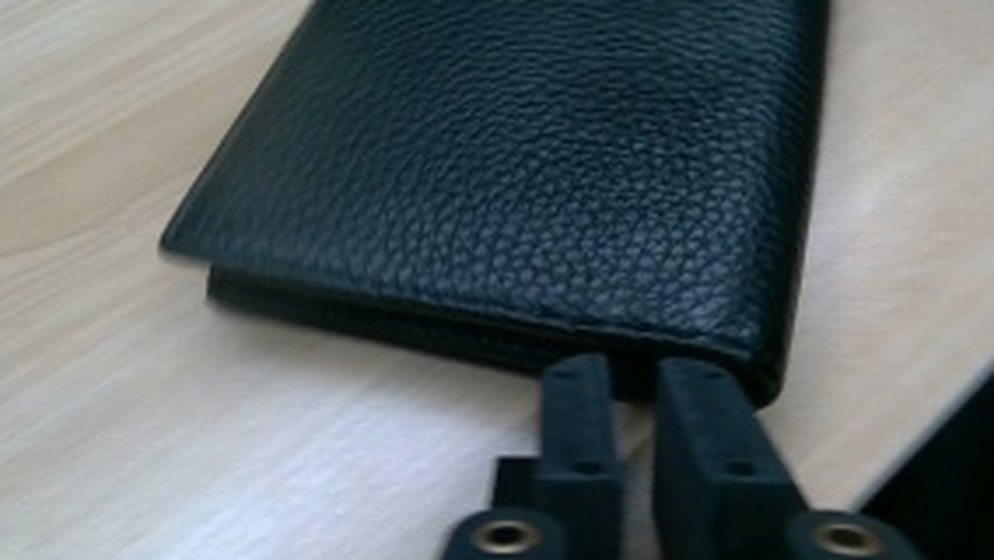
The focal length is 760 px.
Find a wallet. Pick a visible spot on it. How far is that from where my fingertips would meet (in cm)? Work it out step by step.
Where the fingertips would meet: at (621, 425), depth ≈ 11.4 cm
Wallet: at (502, 187), depth ≈ 12.4 cm
Ahead = object depth - fingertip depth = 12.4 - 11.4 = 1.0 cm
Right of the fingertips ≈ -1.9 cm
Down from the fingertips ≈ -3.8 cm
Straight-line distance = √(ahead² + right² + down²) = √(1.0² + (-1.9)² + (-3.8)²) = 4.4 cm
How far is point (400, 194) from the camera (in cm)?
12.5
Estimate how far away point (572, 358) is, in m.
0.097
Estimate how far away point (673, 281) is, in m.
0.102
